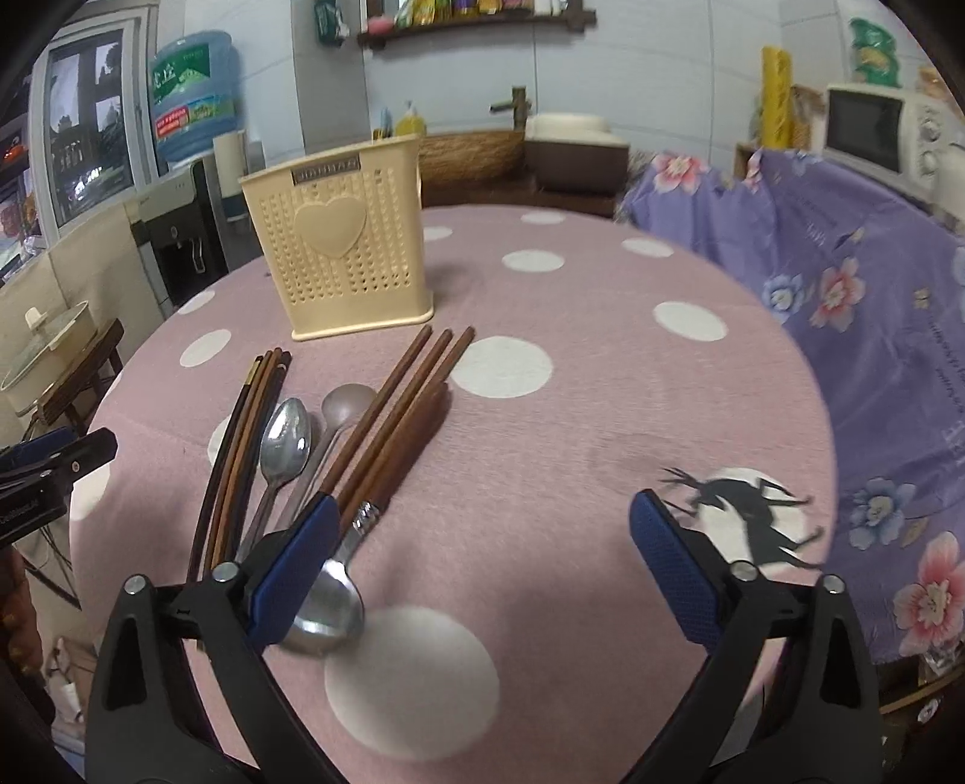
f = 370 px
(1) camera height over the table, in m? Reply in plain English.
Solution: It's 0.157 metres up.
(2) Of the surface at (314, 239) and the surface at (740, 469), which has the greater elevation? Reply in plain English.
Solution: It's the surface at (314, 239).
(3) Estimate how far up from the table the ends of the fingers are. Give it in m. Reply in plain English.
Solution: The tips are 0.045 metres up.
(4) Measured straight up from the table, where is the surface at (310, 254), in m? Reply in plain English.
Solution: Its height is 0.077 metres.
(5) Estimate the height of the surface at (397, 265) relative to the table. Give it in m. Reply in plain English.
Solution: It's 0.054 metres up.
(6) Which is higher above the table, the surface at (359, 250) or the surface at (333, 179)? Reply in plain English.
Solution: The surface at (333, 179) is higher.
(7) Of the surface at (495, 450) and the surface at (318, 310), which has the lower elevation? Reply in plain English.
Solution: It's the surface at (495, 450).
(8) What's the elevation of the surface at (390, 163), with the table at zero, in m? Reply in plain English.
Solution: Its height is 0.137 metres.
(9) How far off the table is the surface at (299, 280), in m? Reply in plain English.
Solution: It's 0.056 metres up.
